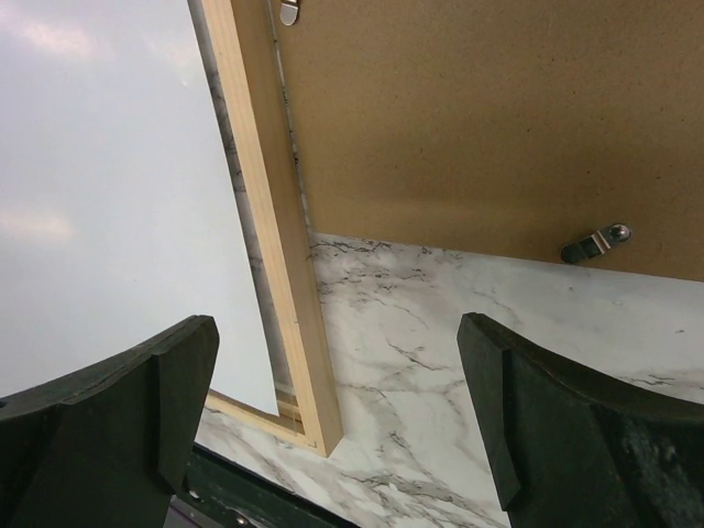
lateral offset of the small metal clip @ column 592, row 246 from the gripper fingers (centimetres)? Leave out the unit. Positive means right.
8.7
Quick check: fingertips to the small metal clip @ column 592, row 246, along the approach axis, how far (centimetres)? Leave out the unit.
1.7
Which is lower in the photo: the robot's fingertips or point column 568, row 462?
point column 568, row 462
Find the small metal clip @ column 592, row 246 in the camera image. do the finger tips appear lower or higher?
lower
